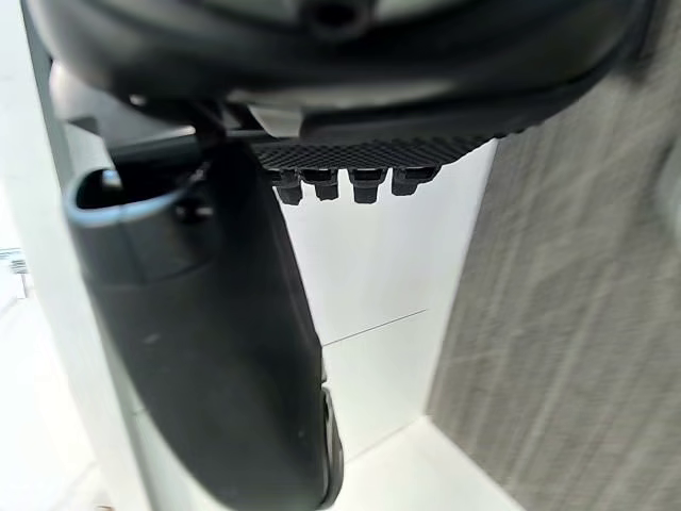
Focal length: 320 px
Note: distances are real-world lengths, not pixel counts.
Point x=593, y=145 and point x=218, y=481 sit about 0.715 metres from each other.
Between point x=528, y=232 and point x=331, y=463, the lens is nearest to point x=331, y=463.
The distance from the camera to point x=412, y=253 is 0.660 metres.
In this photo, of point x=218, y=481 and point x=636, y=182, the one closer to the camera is point x=218, y=481.
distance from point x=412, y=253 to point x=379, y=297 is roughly 0.113 metres
